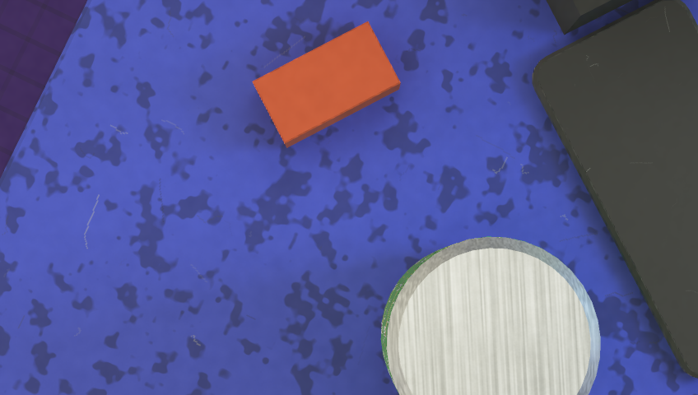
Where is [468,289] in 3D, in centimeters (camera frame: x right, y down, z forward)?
(4.1, 3.2, 57.0)

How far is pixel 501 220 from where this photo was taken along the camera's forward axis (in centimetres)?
68.1

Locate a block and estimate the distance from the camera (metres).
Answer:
[327, 84], 0.661 metres

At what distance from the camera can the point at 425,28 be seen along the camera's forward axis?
0.685 metres

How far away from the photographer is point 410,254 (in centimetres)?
68.0

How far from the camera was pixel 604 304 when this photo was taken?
0.679m

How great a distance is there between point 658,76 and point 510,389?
0.567 ft

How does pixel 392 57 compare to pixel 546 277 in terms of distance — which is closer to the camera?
pixel 546 277

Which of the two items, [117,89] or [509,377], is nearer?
[509,377]

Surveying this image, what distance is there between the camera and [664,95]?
67.6 cm

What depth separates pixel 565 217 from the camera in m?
0.681

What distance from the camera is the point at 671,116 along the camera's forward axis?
0.675 m

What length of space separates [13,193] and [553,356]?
0.798 feet

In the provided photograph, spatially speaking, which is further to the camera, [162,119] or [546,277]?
[162,119]

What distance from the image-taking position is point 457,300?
0.570m

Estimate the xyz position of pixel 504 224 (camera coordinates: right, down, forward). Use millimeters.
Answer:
(64, 11, 681)

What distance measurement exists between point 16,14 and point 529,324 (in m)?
1.121

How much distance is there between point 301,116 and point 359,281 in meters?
0.073
